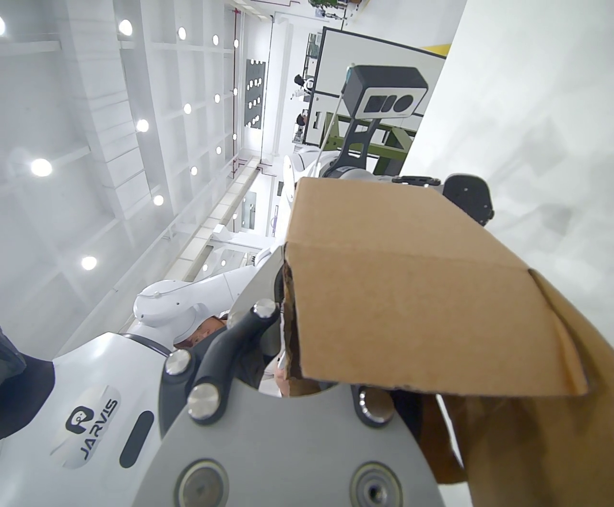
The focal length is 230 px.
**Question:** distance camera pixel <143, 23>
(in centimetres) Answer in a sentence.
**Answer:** From the viewpoint of this photo, pixel <143, 23> is 331 centimetres away.

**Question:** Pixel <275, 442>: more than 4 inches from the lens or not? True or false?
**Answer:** false

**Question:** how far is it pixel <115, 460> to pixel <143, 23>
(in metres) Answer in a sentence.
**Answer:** Pixel <115, 460> and pixel <143, 23> are 5.34 metres apart.

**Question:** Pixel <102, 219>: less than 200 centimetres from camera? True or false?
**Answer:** false

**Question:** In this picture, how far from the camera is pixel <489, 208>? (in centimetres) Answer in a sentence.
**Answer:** Pixel <489, 208> appears at a camera distance of 18 centimetres.

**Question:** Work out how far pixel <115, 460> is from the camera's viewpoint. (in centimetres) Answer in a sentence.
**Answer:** From the viewpoint of this photo, pixel <115, 460> is 25 centimetres away.

